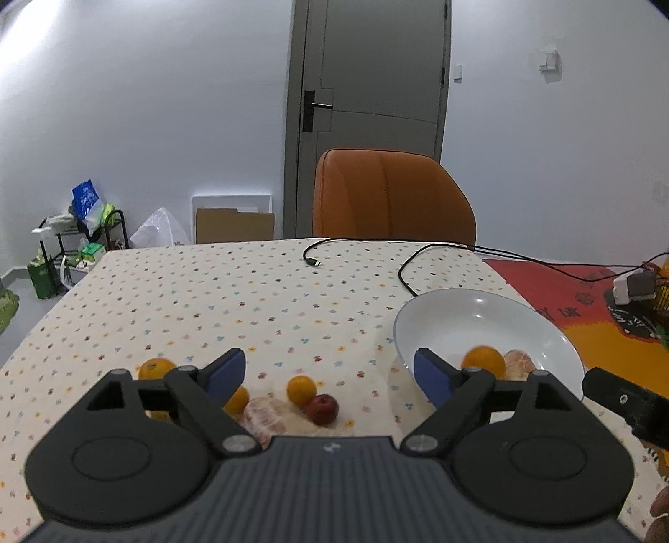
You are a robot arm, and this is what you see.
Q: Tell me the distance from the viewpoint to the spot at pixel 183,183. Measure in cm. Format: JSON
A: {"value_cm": 156}
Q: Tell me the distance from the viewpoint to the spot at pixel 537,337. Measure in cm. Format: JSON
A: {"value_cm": 30}
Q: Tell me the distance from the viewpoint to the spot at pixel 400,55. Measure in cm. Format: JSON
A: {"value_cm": 137}
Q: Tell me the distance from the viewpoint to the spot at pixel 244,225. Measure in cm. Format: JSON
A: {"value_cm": 166}
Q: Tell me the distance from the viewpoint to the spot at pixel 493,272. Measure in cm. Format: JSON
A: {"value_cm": 49}
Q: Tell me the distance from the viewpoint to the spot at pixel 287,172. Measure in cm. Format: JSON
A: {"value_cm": 162}
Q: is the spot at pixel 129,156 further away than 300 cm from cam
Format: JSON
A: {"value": false}
